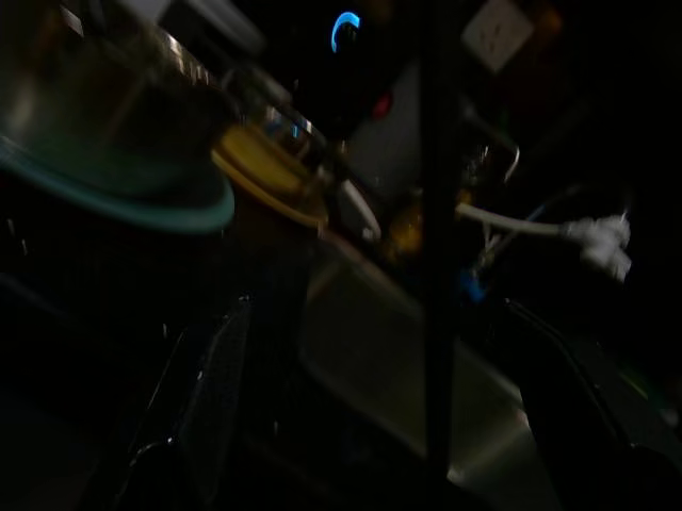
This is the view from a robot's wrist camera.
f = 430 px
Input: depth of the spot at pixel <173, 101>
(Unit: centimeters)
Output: 21.1cm
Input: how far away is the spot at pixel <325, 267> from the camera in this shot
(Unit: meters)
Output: 0.609m
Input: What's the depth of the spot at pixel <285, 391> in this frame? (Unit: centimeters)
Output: 21.7cm
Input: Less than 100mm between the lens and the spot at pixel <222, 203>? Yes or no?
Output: No
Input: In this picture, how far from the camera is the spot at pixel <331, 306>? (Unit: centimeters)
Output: 63.4cm
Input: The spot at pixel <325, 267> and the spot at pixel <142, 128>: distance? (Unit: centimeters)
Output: 41.3cm
